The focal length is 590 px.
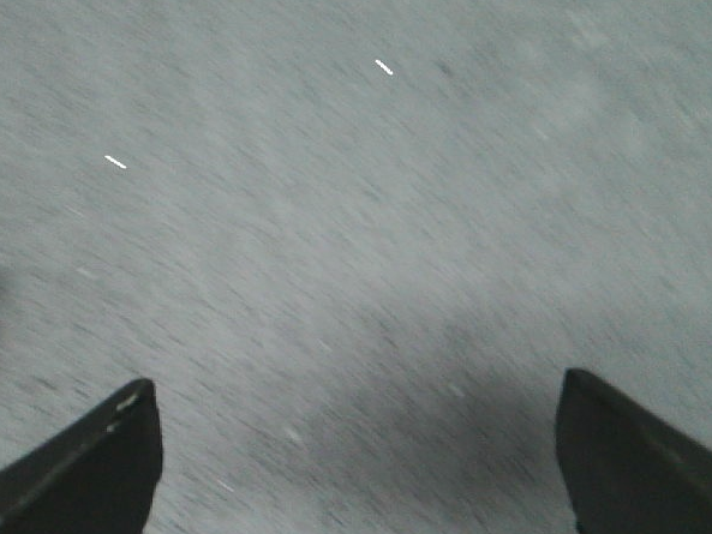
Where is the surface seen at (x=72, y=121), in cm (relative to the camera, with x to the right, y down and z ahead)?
(-17.3, -8.9, 36.2)

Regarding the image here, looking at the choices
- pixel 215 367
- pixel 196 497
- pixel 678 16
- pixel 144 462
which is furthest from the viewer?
pixel 678 16

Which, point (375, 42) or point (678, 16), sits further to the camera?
point (678, 16)

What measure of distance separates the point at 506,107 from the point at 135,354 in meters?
0.278

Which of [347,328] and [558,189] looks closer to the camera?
[347,328]

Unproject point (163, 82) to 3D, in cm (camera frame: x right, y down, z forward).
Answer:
(-12.3, -11.9, 38.0)

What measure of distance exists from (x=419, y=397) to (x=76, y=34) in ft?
1.051

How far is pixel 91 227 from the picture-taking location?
33.5cm

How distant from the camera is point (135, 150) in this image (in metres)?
0.358

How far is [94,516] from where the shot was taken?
87 millimetres

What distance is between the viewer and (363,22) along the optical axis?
41.7cm

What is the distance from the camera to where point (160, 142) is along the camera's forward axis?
36.1 cm

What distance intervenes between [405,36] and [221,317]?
0.779ft

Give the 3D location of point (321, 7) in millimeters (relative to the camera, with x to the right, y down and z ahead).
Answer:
(-25, -184, 419)

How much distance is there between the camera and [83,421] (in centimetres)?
9.3

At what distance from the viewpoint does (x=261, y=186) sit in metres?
0.355

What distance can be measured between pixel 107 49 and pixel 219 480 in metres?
0.281

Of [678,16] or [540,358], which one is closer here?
[540,358]

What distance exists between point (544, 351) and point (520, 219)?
0.272ft

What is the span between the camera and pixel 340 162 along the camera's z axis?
36.7 centimetres

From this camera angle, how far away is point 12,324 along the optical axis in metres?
0.309

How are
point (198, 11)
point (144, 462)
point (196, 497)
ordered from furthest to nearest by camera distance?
1. point (198, 11)
2. point (196, 497)
3. point (144, 462)

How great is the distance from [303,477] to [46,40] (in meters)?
0.320
